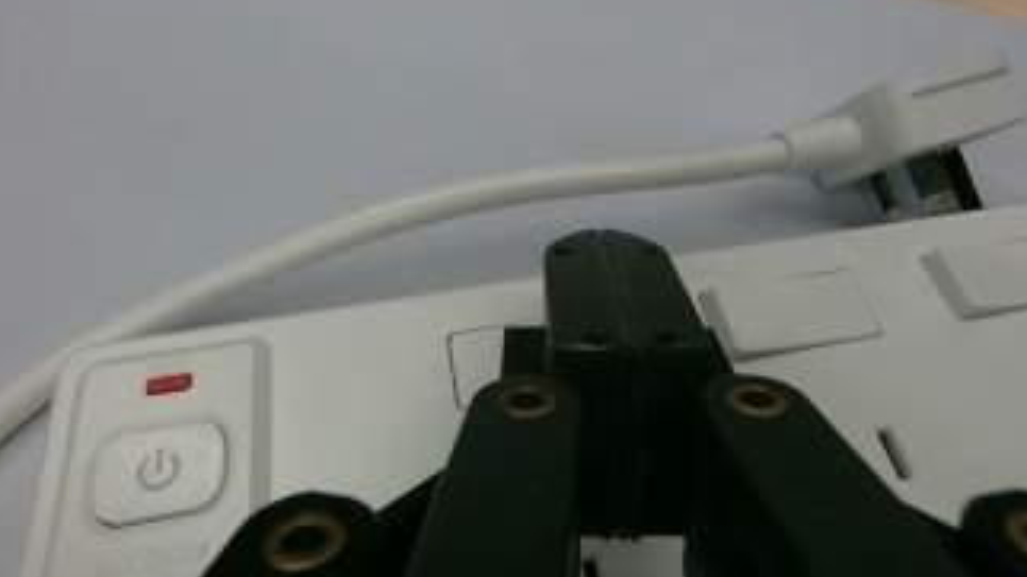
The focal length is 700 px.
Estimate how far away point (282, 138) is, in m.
0.175
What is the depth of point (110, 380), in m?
0.107
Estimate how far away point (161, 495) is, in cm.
9.7
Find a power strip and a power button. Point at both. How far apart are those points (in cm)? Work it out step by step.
Power strip: pixel (996, 339), depth: about 11.9 cm
Power button: pixel (164, 463), depth: about 9.9 cm
Offset in the image plane: about 13.4 cm
Depth offset = 11.9 - 9.9 = 2.0 cm
Distance = sqrt(offset in the image plane^2 + depth offset^2) = sqrt(13.4^2 + 2.0^2) = 13.5 cm
